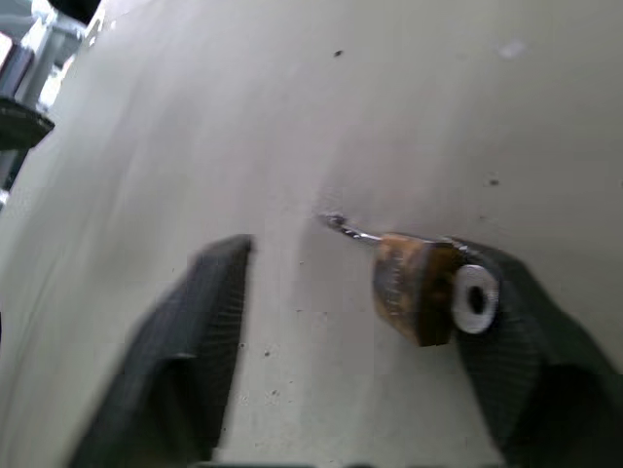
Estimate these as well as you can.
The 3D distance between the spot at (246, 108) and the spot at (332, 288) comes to 4.3 in.
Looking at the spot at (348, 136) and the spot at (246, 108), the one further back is the spot at (246, 108).
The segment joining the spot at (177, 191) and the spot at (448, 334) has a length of 6.5 in.
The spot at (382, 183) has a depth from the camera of 4.8 in.
